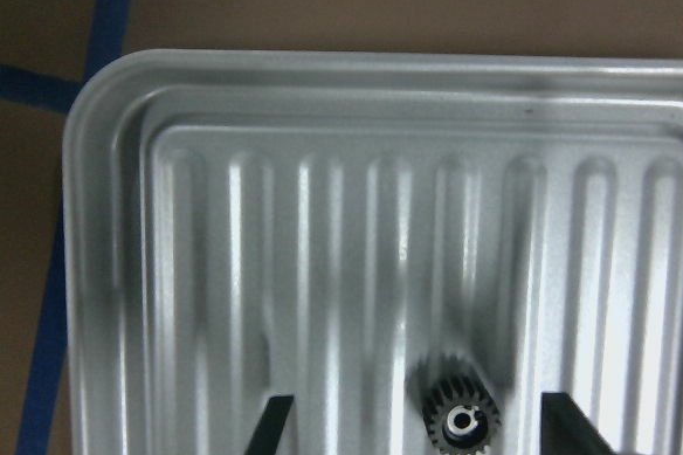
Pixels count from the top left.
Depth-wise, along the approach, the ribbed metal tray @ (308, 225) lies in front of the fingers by 0.6 cm.
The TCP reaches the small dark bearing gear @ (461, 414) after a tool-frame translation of 1.3 cm to the right, 0.3 cm up and 0.1 cm back.
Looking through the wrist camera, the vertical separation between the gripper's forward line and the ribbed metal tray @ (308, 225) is 5.8 cm up.
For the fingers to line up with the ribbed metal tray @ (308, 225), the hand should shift 3.2 cm to the left.
